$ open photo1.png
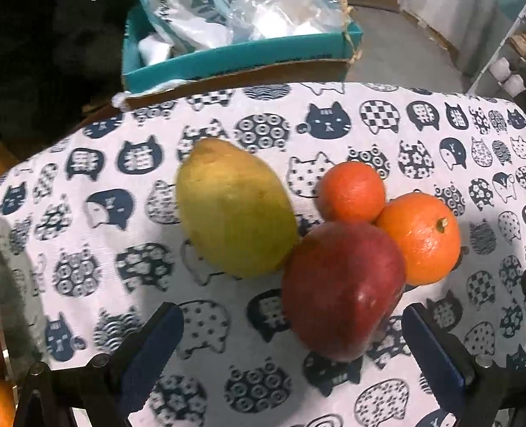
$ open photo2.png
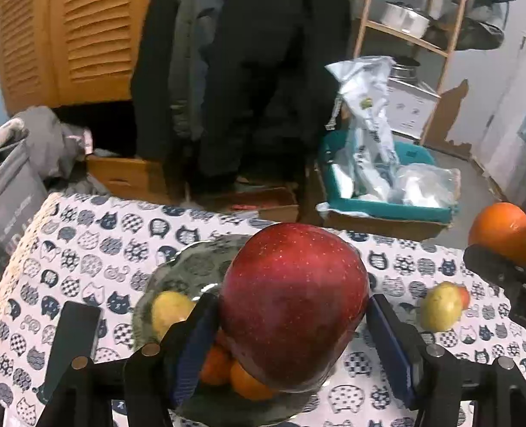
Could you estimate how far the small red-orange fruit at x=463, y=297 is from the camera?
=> ~31.5 centimetres
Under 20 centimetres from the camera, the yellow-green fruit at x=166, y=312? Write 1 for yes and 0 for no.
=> 0
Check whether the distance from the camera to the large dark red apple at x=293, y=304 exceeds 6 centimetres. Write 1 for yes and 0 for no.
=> 1
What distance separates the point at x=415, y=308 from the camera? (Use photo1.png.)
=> ~9.2 centimetres
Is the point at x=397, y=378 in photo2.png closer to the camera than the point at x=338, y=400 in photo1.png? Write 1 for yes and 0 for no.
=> 1
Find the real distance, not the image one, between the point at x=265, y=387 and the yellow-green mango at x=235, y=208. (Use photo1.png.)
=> ~11.1 centimetres
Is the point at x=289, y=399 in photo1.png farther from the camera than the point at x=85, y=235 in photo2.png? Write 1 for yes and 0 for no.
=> 0
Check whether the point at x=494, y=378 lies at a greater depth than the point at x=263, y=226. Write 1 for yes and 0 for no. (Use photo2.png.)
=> 0
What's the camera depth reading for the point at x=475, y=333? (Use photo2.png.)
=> ~30.9 centimetres
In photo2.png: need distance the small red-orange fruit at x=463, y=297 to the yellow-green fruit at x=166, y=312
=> ~42.9 centimetres
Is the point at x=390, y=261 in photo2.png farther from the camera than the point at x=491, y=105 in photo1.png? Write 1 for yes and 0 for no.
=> 1
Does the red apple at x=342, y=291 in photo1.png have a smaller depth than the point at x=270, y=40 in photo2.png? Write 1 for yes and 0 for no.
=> 1
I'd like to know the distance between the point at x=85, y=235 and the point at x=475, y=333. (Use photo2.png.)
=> ~69.2 centimetres
